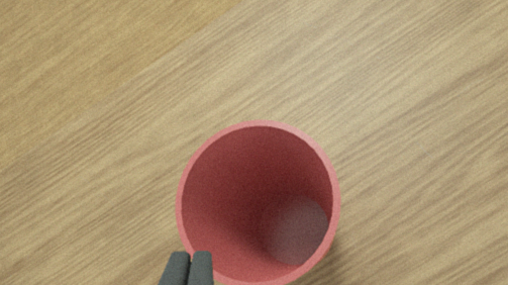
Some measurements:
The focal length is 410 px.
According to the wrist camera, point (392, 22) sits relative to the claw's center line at 3.5 cm up.
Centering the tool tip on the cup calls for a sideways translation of 2.7 cm right.
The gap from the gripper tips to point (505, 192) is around 23.1 cm.
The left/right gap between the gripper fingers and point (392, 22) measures 12.9 cm right.
